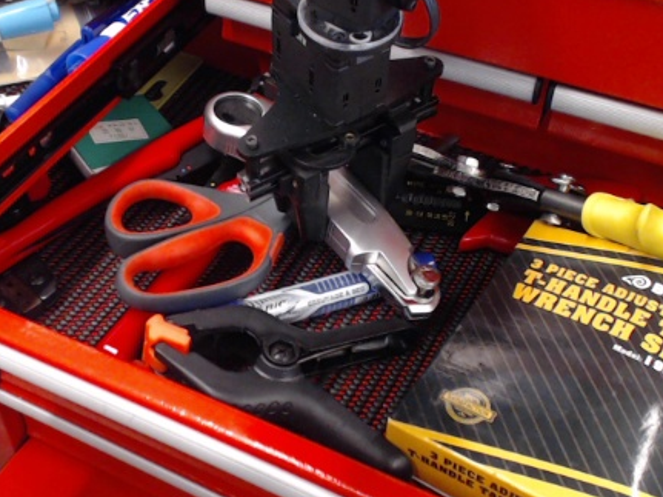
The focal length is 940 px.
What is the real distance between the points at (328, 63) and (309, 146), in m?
0.050
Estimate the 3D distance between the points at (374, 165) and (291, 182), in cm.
5.8
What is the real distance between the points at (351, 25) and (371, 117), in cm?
5.2
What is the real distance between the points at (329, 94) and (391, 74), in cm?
4.7
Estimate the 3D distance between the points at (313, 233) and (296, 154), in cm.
4.9
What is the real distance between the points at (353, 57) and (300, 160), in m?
0.058
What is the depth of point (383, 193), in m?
0.435
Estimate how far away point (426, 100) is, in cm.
41.9
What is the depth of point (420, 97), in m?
0.419
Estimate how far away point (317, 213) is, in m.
0.411
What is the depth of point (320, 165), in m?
0.403
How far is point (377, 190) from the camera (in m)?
0.439
